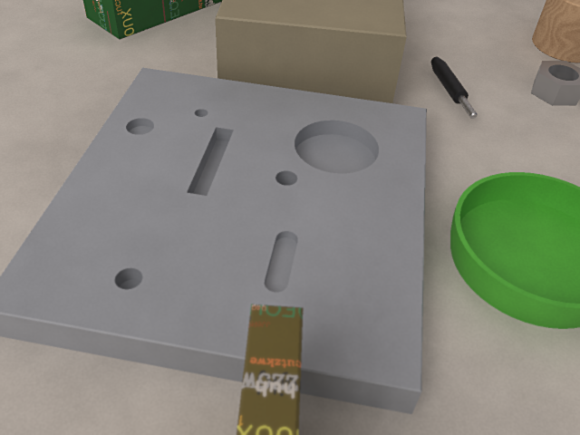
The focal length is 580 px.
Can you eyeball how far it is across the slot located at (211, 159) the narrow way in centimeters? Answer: 0.9
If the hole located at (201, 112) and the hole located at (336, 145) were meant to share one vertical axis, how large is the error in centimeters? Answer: 6.8
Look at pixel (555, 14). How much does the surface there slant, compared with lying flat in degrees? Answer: 90
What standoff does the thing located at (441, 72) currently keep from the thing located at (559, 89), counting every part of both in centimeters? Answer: 4.3
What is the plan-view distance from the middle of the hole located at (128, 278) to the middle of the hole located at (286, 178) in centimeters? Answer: 8.1
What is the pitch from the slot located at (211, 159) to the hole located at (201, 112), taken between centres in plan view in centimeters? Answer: 3.5
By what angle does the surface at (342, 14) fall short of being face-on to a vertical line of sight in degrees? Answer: 0
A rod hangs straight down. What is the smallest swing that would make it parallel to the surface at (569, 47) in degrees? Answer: 0
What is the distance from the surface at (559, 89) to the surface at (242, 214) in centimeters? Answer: 20.2
